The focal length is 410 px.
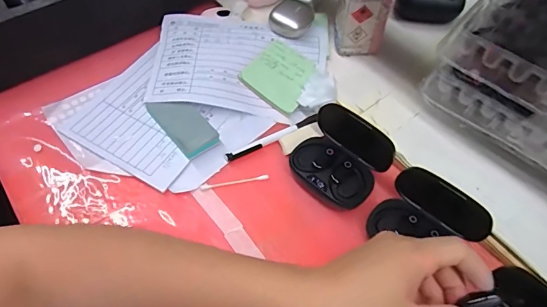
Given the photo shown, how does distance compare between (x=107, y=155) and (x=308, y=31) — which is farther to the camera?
(x=308, y=31)

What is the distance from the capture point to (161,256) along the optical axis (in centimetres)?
29.8

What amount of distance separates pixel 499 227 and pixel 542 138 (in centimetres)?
9.4

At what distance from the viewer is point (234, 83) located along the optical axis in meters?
0.485

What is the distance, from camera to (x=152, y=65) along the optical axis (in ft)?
1.652

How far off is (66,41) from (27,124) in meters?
0.114

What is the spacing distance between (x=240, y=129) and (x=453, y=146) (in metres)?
0.236

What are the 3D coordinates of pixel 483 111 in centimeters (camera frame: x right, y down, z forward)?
(20.8, -4.1, 41.5)

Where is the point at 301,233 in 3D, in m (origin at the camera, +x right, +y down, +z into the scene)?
(0.027, 0.079, 0.405)

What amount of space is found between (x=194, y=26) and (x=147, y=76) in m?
0.090

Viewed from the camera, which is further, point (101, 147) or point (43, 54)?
point (43, 54)

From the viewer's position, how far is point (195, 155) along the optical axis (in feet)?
1.440

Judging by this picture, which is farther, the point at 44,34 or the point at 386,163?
the point at 44,34

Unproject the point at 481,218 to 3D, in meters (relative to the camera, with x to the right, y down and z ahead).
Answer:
(0.178, 0.056, 0.360)

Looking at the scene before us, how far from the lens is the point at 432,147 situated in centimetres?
45.7

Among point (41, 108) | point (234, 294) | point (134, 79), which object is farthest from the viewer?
point (134, 79)

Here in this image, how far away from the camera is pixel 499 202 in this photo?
426 millimetres

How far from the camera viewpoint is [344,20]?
18.94 inches

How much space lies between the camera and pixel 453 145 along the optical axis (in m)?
0.458

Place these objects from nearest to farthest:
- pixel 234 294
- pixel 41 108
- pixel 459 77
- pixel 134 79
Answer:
pixel 234 294 → pixel 459 77 → pixel 41 108 → pixel 134 79

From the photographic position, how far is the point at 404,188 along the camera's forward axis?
389 mm

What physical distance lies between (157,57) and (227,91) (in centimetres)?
10.7

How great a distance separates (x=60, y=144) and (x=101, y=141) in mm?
44
